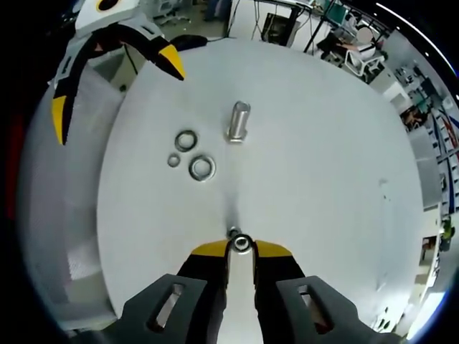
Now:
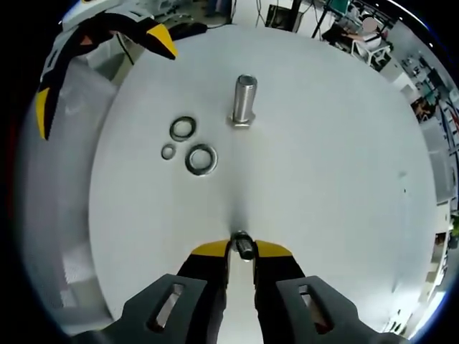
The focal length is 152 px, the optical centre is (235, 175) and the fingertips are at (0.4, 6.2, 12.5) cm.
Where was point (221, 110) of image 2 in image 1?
[219, 123]
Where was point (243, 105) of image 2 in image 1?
[238, 126]
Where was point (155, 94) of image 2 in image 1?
[160, 107]
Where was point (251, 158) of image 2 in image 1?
[243, 168]
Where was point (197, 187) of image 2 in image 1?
[198, 192]
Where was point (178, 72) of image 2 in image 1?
[182, 88]
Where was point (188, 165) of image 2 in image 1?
[191, 172]
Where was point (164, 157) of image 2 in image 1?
[170, 165]
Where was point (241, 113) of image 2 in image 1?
[236, 131]
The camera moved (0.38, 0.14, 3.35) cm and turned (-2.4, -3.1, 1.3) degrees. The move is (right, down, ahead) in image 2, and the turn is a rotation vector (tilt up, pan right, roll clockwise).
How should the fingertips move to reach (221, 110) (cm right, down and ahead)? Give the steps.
In image 1: (219, 123)
Lens distortion: small
Without the rotation = (219, 123) rotated by (2.4, 3.1, -1.3) degrees = (226, 116)
Shift in y = 116 - 110 = 6 px, too small to triangulate
Depth ~ 18.1 cm
Right of the camera ~ -1.8 cm
Down from the camera ~ -8.3 cm
Offset = (right, down, depth) - fingertips = (-1.8, -8.3, 18.1) - (0.4, 6.2, 12.5) = (-2.2, -14.5, 5.6) cm
Between the fingers? no
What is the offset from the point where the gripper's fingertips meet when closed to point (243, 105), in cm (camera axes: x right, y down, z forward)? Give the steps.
In image 1: (238, 126)
Lens distortion: too large to triangulate
Depth ~ 14.0 cm
Right of the camera ~ 0.8 cm
Down from the camera ~ -6.9 cm
Offset = (right, down, depth) - fingertips = (0.8, -6.9, 14.0) - (0.4, 6.2, 12.5) = (0.4, -13.1, 1.5) cm
Between the fingers? no
